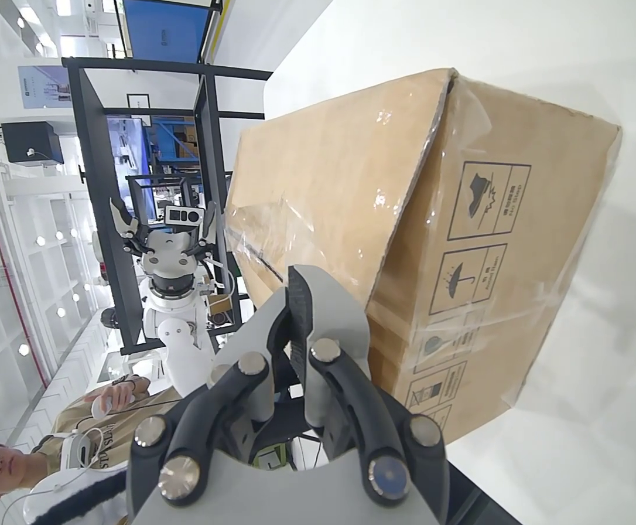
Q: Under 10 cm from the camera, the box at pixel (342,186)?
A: Nope.
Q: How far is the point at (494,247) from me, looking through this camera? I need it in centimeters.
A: 14.4 cm.
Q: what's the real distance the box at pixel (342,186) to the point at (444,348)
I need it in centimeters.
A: 10.5 cm.
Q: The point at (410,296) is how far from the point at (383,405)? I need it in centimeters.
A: 7.3 cm.
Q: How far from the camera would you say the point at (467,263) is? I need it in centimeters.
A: 13.9 cm.
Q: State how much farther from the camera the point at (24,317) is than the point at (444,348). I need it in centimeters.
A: 328.4 cm.
